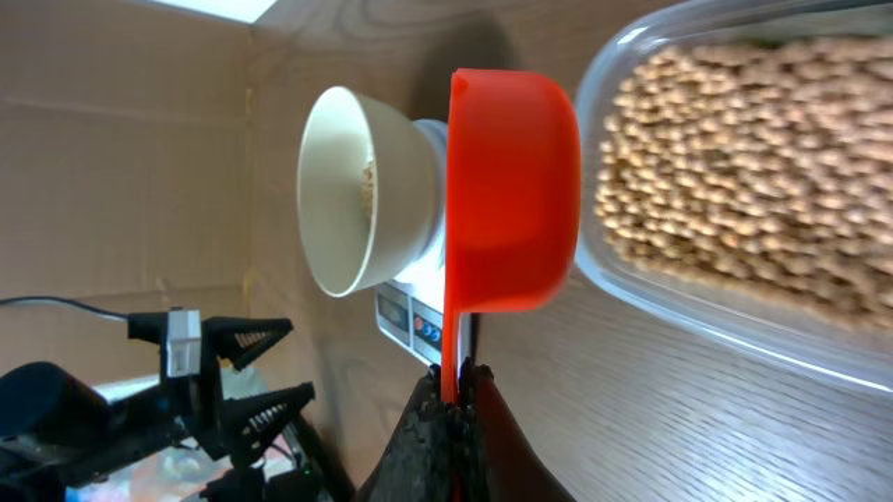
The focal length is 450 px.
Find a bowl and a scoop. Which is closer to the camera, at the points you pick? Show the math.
Bowl: at (349, 195), depth ≈ 44.4 cm
Scoop: at (509, 188), depth ≈ 8.9 cm
Compare the depths: 8.9 < 44.4
Closer to the camera: scoop
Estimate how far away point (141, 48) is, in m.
0.912
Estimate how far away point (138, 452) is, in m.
0.374
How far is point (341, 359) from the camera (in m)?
0.636
